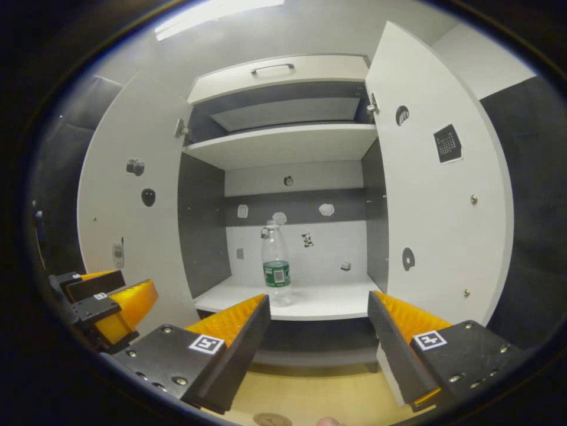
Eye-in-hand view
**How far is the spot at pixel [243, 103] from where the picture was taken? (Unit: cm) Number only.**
46.0

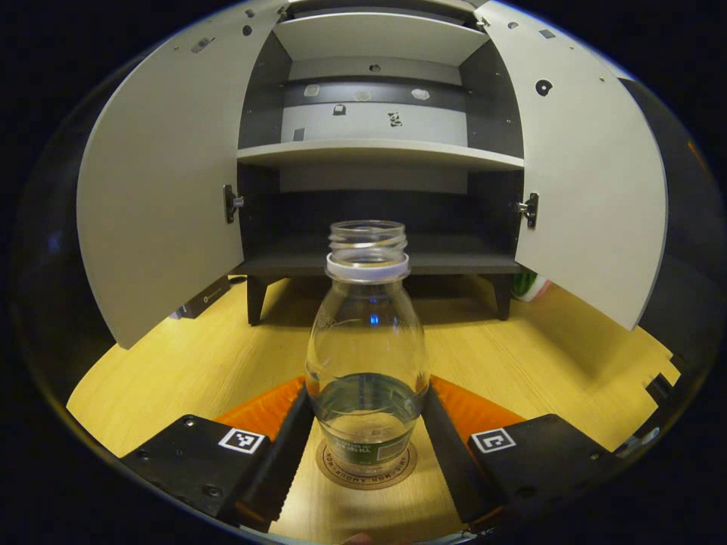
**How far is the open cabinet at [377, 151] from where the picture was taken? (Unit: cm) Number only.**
30.6

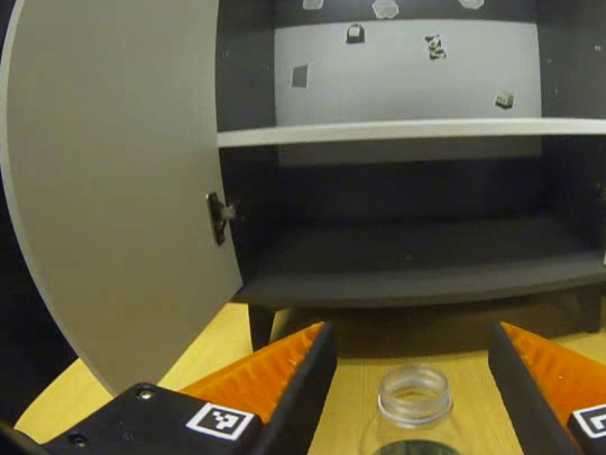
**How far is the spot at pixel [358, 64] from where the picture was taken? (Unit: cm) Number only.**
53.8

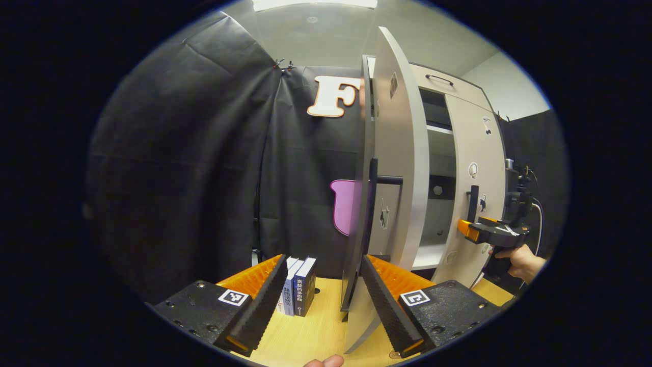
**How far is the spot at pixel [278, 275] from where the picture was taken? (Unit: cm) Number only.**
10.6

